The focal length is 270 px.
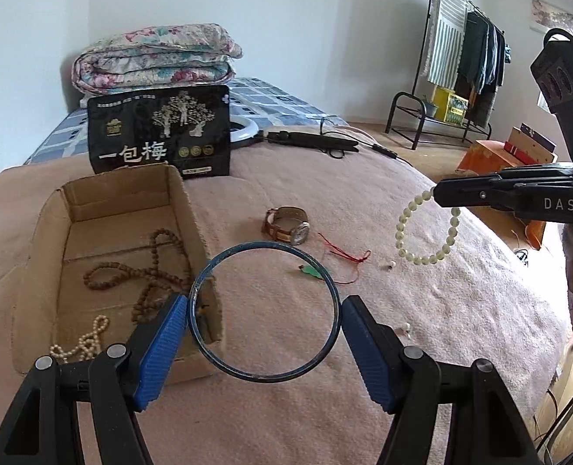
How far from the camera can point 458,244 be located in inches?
15.13

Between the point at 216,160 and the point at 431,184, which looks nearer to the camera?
the point at 216,160

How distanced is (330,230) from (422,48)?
1.991 m

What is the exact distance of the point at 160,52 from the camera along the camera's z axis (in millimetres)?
833

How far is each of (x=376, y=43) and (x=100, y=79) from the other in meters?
1.920

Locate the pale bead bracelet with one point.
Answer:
(428, 232)

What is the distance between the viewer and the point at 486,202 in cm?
14.2

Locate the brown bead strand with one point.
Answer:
(140,272)

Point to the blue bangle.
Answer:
(263, 313)

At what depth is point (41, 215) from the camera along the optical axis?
0.205 metres

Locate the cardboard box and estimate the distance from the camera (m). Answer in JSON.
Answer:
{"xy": [192, 224], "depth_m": 0.249}

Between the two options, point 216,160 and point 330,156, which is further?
point 330,156

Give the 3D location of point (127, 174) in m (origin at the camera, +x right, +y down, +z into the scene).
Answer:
(-0.204, -0.076, 0.300)

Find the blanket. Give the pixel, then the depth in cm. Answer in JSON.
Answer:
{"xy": [305, 433], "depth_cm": 16.6}

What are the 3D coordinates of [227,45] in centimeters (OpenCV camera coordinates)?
(-22.9, -78.9, 91.5)

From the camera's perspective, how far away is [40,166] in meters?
0.381

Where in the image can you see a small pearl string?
[81,341]

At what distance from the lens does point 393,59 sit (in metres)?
1.799

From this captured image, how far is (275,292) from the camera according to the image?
26.9cm

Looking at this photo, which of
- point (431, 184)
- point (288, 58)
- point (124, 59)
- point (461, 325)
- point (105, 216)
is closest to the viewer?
point (461, 325)

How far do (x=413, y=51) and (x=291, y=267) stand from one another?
249.4cm

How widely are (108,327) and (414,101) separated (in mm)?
2418

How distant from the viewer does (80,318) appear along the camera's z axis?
7.58 inches
